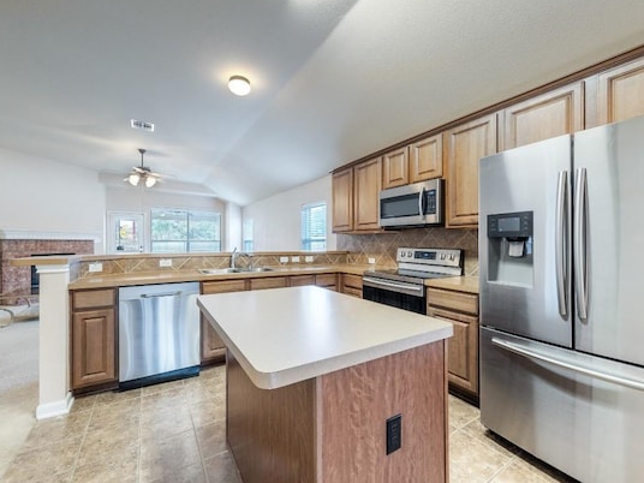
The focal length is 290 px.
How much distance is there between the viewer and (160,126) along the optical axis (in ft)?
12.9

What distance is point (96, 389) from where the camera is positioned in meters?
2.34

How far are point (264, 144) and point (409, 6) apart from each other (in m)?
2.86

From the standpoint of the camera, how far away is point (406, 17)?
1.88m

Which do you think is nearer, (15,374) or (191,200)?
(15,374)

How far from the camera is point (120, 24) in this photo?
2.10 metres

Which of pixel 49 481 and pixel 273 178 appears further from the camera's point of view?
pixel 273 178

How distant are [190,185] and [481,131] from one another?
7.54 meters

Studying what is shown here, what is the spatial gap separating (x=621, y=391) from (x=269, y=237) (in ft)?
21.0

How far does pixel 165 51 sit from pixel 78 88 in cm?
140

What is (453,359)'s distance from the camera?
223 cm

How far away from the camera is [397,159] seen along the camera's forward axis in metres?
3.16

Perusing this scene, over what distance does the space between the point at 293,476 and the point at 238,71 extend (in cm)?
297

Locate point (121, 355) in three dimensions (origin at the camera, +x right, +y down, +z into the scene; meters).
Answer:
(-1.68, 0.95, 2.38)

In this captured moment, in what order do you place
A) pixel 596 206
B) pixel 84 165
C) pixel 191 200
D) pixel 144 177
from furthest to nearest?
pixel 191 200
pixel 84 165
pixel 144 177
pixel 596 206

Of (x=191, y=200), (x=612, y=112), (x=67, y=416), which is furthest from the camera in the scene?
(x=191, y=200)

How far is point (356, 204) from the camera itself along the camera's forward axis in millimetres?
3778

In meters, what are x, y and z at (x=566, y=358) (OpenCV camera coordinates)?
(1.22, 0.58, 1.46)

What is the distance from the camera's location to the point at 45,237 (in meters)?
5.69

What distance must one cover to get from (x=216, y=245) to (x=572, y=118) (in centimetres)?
879

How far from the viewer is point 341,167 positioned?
160 inches

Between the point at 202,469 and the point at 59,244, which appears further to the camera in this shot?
the point at 59,244

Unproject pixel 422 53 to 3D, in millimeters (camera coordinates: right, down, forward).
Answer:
(724, -1369, 2107)
